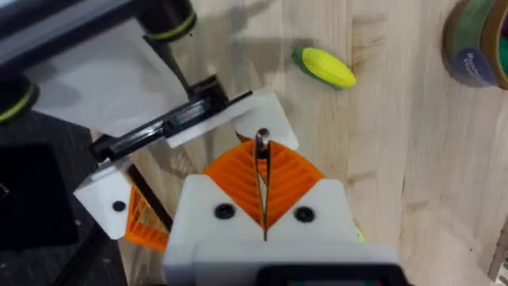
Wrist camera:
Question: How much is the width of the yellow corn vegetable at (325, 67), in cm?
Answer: 3.4cm

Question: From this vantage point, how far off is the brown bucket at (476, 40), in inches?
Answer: 12.9in

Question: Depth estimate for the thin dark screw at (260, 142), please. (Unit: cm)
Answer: 19.0cm

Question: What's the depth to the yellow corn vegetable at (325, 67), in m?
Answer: 0.362m

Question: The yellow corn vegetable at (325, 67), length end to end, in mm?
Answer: 90mm

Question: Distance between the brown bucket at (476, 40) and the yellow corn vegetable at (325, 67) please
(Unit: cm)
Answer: 16.9cm

